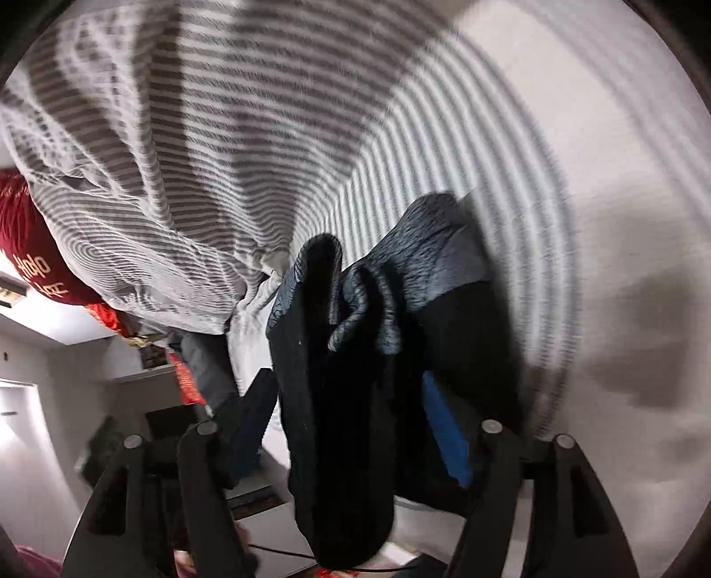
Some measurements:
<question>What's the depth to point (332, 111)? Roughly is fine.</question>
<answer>Roughly 20 cm</answer>
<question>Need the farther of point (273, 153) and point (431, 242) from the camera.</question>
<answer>Point (273, 153)</answer>
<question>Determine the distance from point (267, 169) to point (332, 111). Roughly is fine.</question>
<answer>Roughly 10 cm</answer>
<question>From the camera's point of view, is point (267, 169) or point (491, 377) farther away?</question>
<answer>Point (267, 169)</answer>
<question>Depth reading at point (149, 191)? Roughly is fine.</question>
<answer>Roughly 24 cm</answer>
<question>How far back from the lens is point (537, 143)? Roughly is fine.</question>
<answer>Roughly 11 cm</answer>
